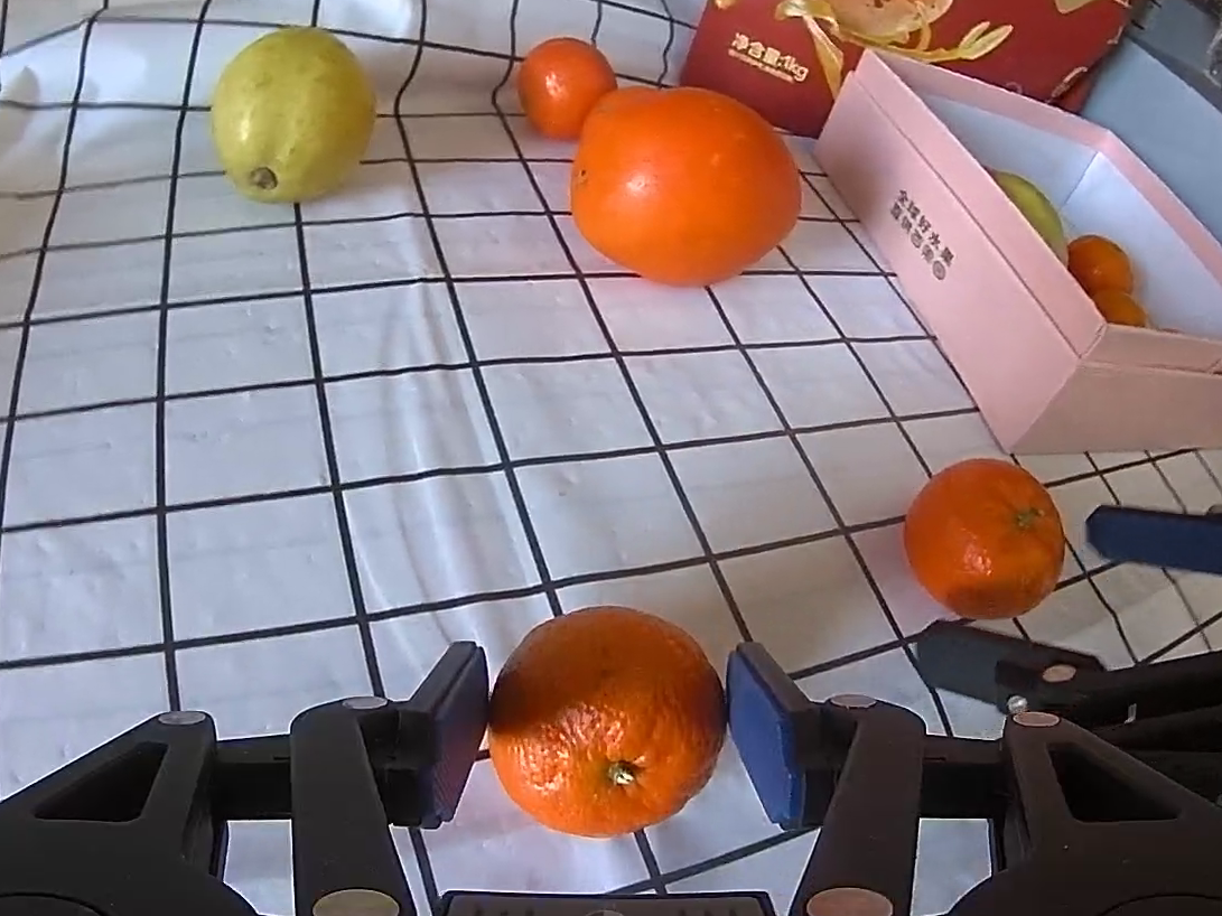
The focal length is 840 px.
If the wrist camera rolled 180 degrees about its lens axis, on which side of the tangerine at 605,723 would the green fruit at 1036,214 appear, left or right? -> Left
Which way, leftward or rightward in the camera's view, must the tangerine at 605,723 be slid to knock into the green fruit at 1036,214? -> Rightward
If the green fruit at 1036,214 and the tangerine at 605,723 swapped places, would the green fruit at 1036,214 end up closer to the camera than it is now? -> Yes
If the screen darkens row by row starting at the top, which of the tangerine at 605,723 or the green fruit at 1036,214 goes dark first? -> The green fruit
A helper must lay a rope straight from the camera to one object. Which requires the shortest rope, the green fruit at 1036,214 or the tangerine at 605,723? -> The tangerine
